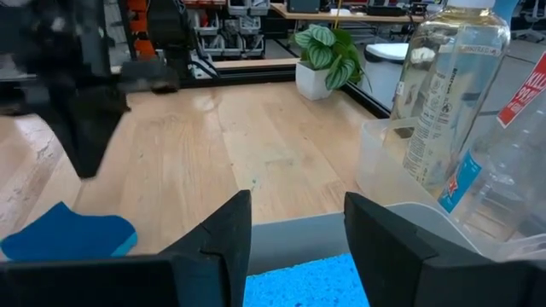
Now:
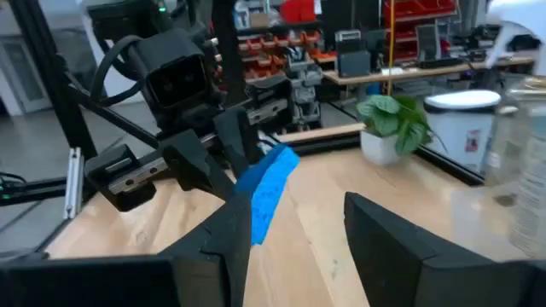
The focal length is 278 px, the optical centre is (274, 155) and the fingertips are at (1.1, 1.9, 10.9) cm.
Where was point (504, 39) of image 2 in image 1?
out of view
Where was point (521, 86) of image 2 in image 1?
[435, 17]
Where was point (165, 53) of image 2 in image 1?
out of view
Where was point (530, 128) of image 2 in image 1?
[435, 65]
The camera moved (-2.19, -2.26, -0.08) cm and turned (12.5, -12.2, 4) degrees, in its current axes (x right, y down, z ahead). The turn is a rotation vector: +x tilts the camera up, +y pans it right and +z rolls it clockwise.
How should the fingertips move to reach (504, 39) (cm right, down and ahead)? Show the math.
In image 1: out of view, so can't triangulate
Depth by eye: about 22.5 cm
Right of the camera: about 18.9 cm
Down from the camera: about -9.5 cm
From the fingertips = (right, down, depth) - fingertips = (18.9, -9.5, 22.5) - (1.1, 1.9, 10.9) = (17.8, -11.4, 11.6) cm
Between the fingers? no
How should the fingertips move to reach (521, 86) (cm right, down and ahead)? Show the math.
In image 1: (435, 17)
Lens distortion: small
Corrected for the turn = (435, 17) rotated by (-12.5, 12.2, -4) degrees = (497, 58)
Shift in y = 58 - 86 = -28 px
Pixels from centre = 58 - 155 = -97 px
Depth = (focal length * move down - pixels from centre * move ahead) / shift = (278 * (-2.26) - (-97) * (-0.08)) / (-28) = (-628.28 - 7.76) / (-28) = -636.04 / (-28) = 22.7 cm
Right of the camera: about 20.5 cm
Down from the camera: about -5.7 cm
From the fingertips = (right, down, depth) - fingertips = (20.5, -5.7, 22.7) - (1.1, 1.9, 10.9) = (19.4, -7.6, 11.8) cm
Between the fingers? no
